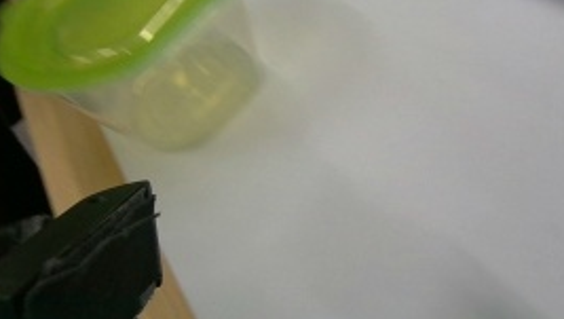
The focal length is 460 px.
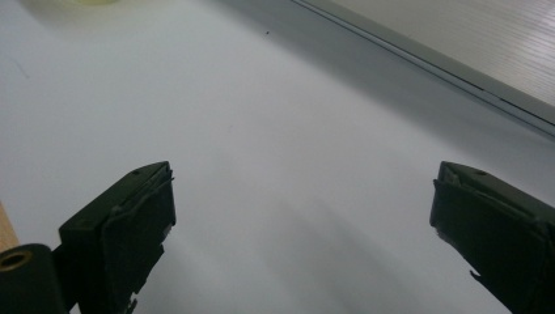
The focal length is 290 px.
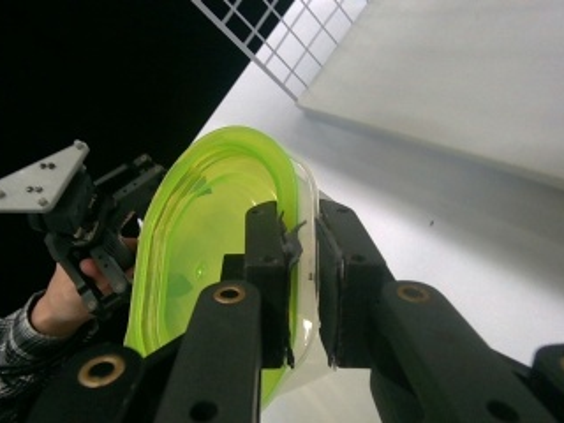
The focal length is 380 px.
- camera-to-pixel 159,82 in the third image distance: 106.7 centimeters
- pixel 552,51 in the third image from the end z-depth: 17.3 centimeters
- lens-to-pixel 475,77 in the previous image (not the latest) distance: 16.9 centimeters
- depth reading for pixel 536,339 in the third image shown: 17.3 centimeters
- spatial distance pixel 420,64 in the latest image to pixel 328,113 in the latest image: 7.9 centimeters
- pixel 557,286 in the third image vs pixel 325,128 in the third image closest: pixel 557,286 in the third image
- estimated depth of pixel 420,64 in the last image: 27.6 centimeters
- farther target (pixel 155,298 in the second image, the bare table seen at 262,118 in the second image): the bare table seen at 262,118 in the second image
